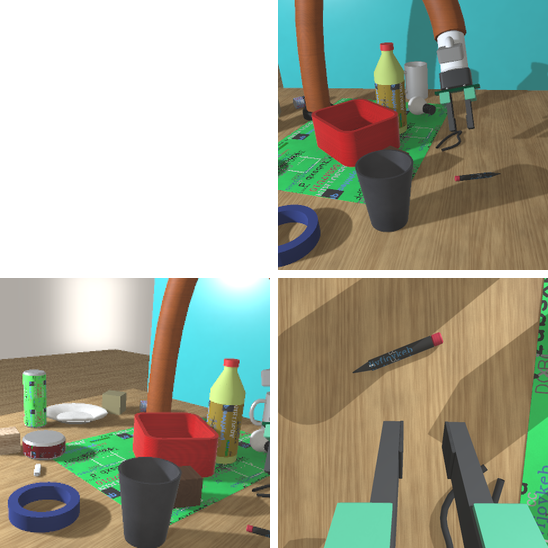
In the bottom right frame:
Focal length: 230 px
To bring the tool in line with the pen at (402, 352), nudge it left.
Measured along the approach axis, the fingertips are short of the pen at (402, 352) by 9 centimeters.
